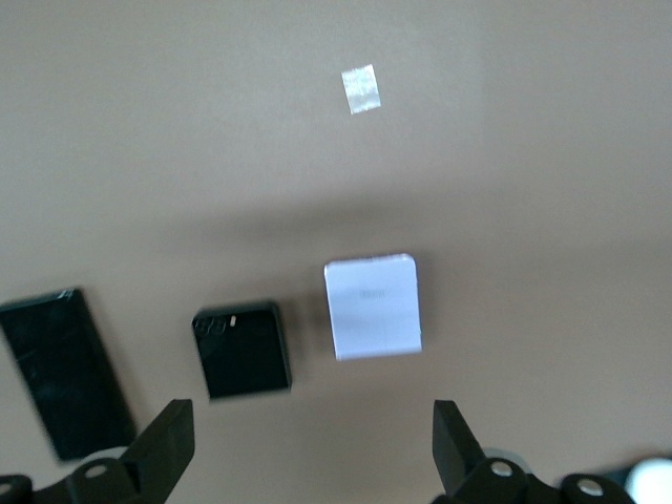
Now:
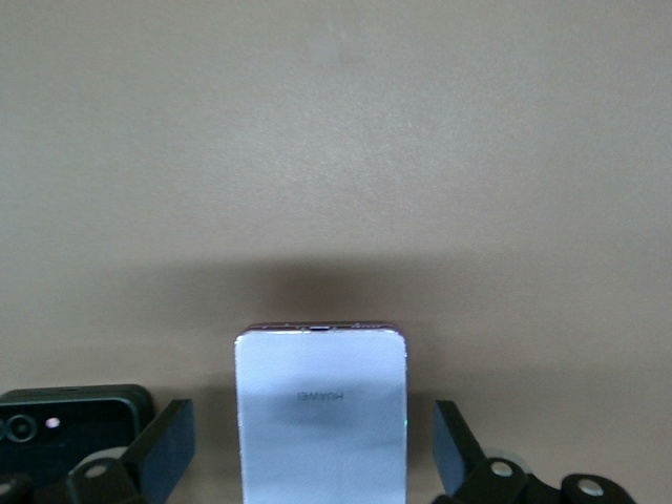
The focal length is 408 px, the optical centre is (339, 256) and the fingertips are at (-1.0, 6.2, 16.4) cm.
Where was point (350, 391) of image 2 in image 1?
[387, 289]
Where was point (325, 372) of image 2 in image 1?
[373, 281]
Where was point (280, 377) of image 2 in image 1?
[350, 286]
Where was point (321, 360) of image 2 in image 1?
[371, 276]
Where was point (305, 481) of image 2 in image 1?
[367, 340]
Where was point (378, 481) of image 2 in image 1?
[406, 336]
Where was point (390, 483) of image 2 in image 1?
[412, 336]
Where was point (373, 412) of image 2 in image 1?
[400, 299]
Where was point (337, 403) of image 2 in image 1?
[381, 297]
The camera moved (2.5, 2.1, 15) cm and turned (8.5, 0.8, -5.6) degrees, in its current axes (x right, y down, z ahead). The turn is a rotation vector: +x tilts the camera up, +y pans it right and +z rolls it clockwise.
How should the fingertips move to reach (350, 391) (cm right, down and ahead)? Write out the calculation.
Same point in image 1: (387, 289)
Lens distortion: small
Without the rotation = (387, 289) rotated by (-8.5, -0.8, 5.6) degrees = (376, 355)
Disparity in y = 355 - 391 = -36 px
Pixels from centre = 355 - 256 = 99 px
Depth = (focal length · move down - pixels from centre · move ahead) / disparity = (408 · 2.1 - 99 · 15) / (-36) = (856.8 - 1485) / (-36) = -628.2 / (-36) = 17.5 cm
Right of the camera = (x - centre x) · depth / focal length = (350 - 339) · 17.5 / 408 = 0.5 cm
Down from the camera = (y - centre y) · depth / focal length = (391 - 256) · 17.5 / 408 = 5.8 cm
From the fingertips = (right, down, depth) - fingertips = (0.5, 5.8, 17.5) - (-1.0, 6.2, 16.4) = (1.5, -0.4, 1.1) cm
Between the fingers? maybe
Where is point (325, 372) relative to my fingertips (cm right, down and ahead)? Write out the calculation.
Same point in image 1: (373, 281)
Lens distortion: small
Without the rotation = (373, 281) rotated by (-8.5, -0.8, 5.6) degrees = (362, 346)
Disparity in x = 362 - 325 = 37 px
Pixels from centre = 362 - 339 = 23 px
Depth = (focal length · move right - pixels from centre · move ahead) / disparity = (408 · 2.5 - 23 · 15) / 37 = (1020 - 345) / 37 = 675 / 37 = 18.2 cm
Right of the camera = (x - centre x) · depth / focal length = (325 - 339) · 18.2 / 408 = -0.6 cm
Down from the camera = (y - centre y) · depth / focal length = (372 - 256) · 18.2 / 408 = 5.2 cm
From the fingertips = (right, down, depth) - fingertips = (-0.6, 5.2, 18.2) - (-1.0, 6.2, 16.4) = (0.4, -1.0, 1.8) cm
Between the fingers? no
